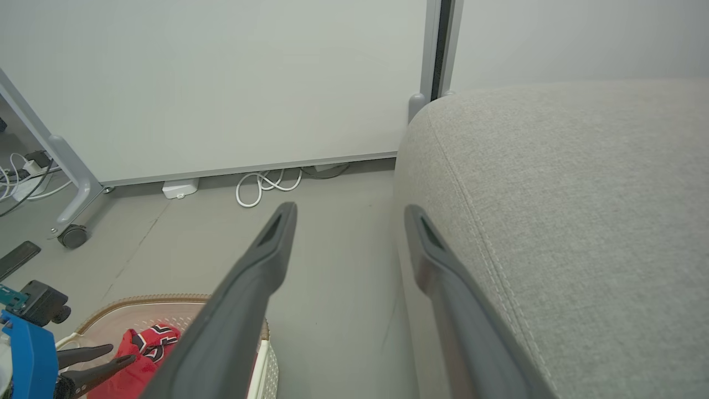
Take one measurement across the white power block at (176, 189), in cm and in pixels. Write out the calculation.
Physical size ≈ 9.7 cm
Edge pixels: (163, 191), (197, 187)
Size in pixels = √((197 − 163)² + (191 − 187)²) = 34 px
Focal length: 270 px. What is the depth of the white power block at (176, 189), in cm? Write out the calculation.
Depth = focal length × physical size / size in pixels = 270 × 9.7 / 34 = 77.0 cm
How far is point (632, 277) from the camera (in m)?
0.149
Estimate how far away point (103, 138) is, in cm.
68.1
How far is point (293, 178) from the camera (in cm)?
83.0
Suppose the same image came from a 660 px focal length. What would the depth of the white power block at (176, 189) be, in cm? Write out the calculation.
Depth = focal length × physical size / size in pixels = 660 × 9.7 / 34 = 188.3 cm
